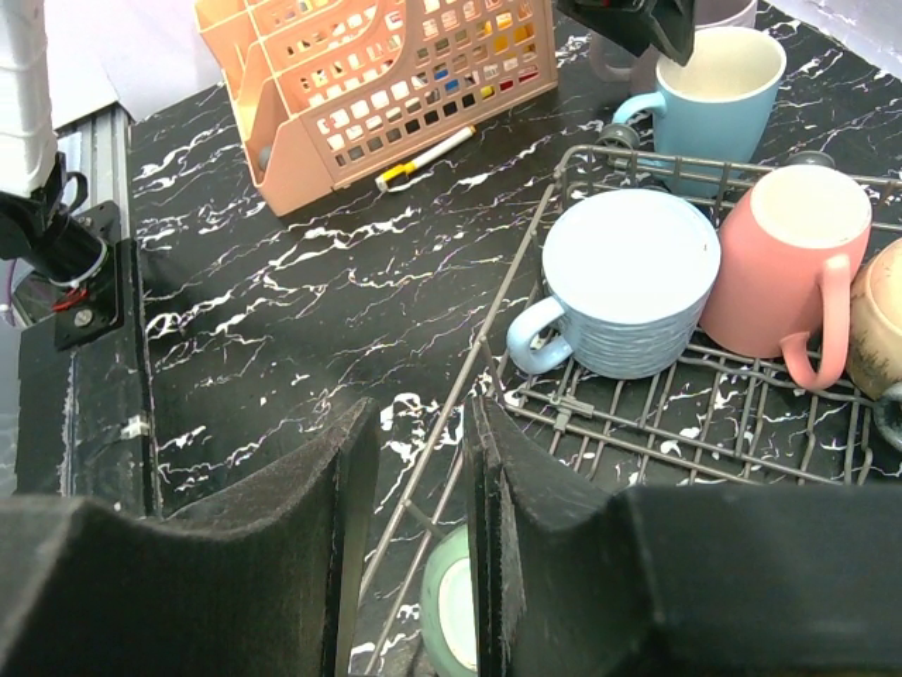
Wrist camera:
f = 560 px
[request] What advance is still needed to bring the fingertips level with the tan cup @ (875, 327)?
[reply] About 10.5 centimeters
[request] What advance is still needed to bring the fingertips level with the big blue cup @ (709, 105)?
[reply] About 27.1 centimeters
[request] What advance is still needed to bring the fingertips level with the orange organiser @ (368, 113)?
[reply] About 41.5 centimeters
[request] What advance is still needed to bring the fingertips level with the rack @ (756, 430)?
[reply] About 9.3 centimeters
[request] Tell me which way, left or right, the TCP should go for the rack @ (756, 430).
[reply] Right
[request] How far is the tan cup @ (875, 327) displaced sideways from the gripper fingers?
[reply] Right: 23.5 centimeters
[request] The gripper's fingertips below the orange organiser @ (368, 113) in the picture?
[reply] Yes
